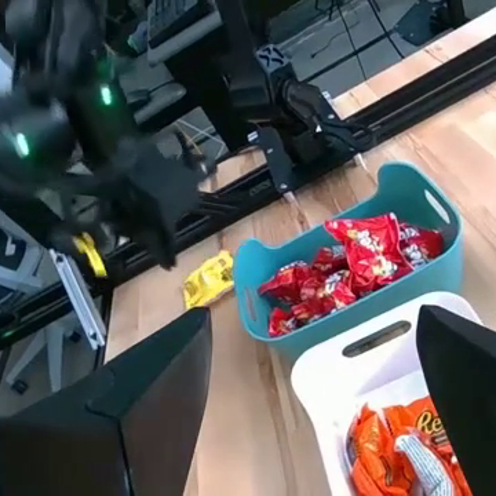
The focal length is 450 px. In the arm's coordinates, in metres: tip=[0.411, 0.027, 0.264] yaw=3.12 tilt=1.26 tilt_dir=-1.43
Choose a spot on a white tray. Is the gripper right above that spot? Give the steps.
White tray: pixel (375, 378)
Spot straight below the gripper: below the picture
Gap right in the picture ≈ -0.047 m
Gap up in the picture ≈ 0.139 m
Picture right, in the arm's axes = (cos(yaw), sin(yaw)) = (cos(3.12), sin(3.12)) = (-1.000, 0.022)
Picture up, in the arm's axes = (-sin(yaw), cos(yaw)) = (-0.022, -1.000)
Move = gap right × picture right + gap up × picture up = -0.047 × (-1.000, 0.022) + 0.139 × (-0.022, -1.000) = (0.044, -0.140) m
Goal = tip + move = (0.411, 0.027) + (0.044, -0.140) = (0.455, -0.113) m
Distance to move = √(0.044² + (-0.140)²) = 0.147 m
Lined up (within 0.02 m)? 0.147 ≥ 0.02, so no
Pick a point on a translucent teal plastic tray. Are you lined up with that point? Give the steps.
Translucent teal plastic tray: pixel (409, 194)
Spot straight below the gripper: below the picture
Gap right in the picture ≈ 0.030 m
Gap up in the picture ≈ 0.303 m
Picture right, in the arm's axes = (cos(yaw), sin(yaw)) = (cos(3.12), sin(3.12)) = (-1.000, 0.022)
Picture up, in the arm's axes = (-sin(yaw), cos(yaw)) = (-0.022, -1.000)
Move = gap right × picture right + gap up × picture up = 0.030 × (-1.000, 0.022) + 0.303 × (-0.022, -1.000) = (-0.037, -0.302) m
Goal = tip + move = (0.411, 0.027) + (-0.037, -0.302) = (0.374, -0.275) m
Distance to move = √((-0.037)² + (-0.302)²) = 0.304 m
Lined up (within 0.02 m)? 0.304 ≥ 0.02, so no
